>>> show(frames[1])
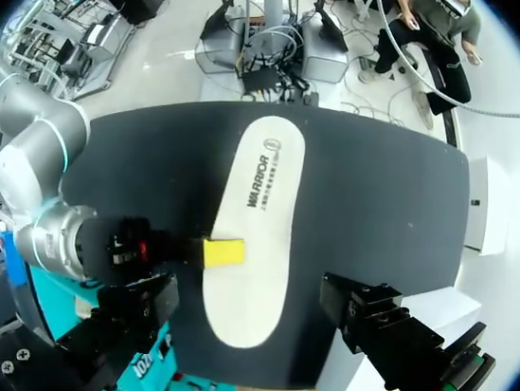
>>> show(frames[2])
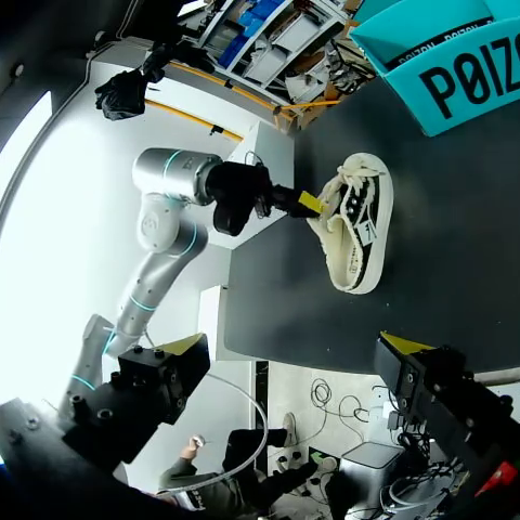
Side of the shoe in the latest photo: right.
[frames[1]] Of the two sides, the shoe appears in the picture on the right.
